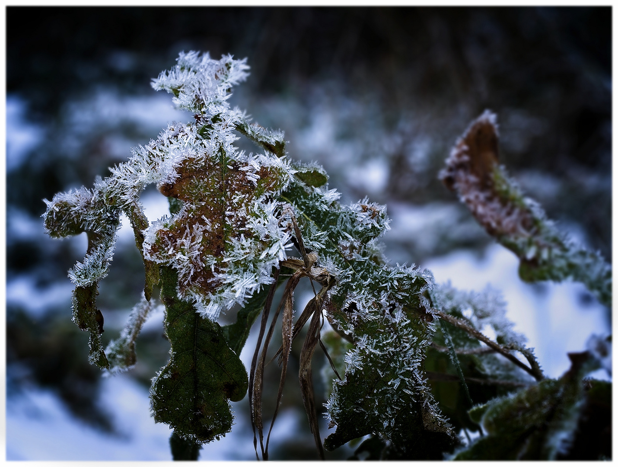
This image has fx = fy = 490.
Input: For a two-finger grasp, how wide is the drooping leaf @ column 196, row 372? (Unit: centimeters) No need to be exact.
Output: 2 centimeters.
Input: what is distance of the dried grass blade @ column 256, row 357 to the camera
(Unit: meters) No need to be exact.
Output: 0.12 meters.
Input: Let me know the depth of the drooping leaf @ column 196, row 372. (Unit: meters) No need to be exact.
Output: 0.11 meters.
